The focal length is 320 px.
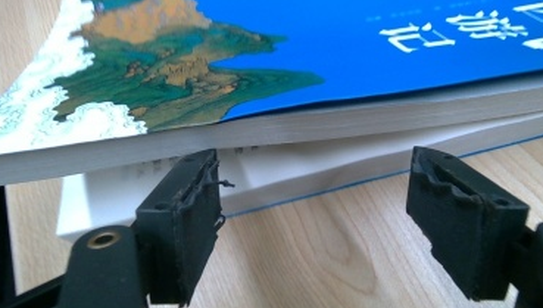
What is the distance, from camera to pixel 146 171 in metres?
0.110

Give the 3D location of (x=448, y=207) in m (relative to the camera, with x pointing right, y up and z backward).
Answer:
(0.042, -0.013, -0.074)

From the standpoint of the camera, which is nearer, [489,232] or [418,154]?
[489,232]

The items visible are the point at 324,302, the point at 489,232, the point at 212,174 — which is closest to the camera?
the point at 489,232

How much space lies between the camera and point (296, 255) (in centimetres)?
12.6

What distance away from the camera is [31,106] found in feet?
0.339

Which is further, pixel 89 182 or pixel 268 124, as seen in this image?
pixel 89 182

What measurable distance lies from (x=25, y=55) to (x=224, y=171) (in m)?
0.150

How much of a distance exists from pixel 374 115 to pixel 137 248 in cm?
7.8

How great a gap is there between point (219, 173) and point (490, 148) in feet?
0.402

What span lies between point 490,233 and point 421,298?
0.220 ft

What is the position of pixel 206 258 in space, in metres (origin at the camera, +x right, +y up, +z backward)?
(-0.016, -0.027, -0.083)

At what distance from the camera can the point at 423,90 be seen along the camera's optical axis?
118mm

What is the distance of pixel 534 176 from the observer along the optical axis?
0.136 meters

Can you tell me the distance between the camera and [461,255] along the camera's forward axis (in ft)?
0.231

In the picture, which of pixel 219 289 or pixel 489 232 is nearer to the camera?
pixel 489 232

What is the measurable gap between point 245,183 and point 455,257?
0.250ft

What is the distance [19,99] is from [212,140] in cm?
7.0

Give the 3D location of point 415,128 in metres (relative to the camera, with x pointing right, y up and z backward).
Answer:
(0.055, 0.009, -0.118)

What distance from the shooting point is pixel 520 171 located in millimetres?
137

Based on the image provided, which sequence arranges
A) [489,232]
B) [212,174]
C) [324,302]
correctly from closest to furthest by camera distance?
[489,232]
[212,174]
[324,302]

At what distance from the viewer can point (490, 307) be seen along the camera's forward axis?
11.3 centimetres

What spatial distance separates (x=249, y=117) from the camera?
0.297 feet
